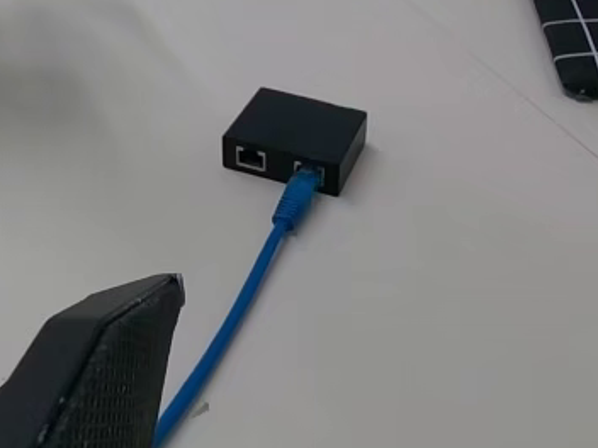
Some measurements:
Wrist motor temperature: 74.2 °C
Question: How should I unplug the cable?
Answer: Hold the plug rather than the cord, press its release tab if it has one, and pull it straight out.

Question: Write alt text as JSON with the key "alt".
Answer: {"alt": "A blue cable plugged into a small black box on a white surface"}

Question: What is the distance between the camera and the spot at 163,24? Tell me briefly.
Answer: The scene depth at the spot at 163,24 is 0.402 meters.

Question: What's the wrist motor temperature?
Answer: 74.2 °C

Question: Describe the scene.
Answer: A small black box with two ports sits on a white surface, with a blue cable plugged into one port and the other left empty. A dark, textured gripper finger reaches in at the lower left, and part of another dark object with pale lines shows at the top right.

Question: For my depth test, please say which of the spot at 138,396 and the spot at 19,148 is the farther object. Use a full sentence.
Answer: Looking at the spot at 138,396 and the spot at 19,148, the one further back is the spot at 19,148.

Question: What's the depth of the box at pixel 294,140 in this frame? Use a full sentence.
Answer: The box at pixel 294,140 has a depth from the camera of 0.297 meters.

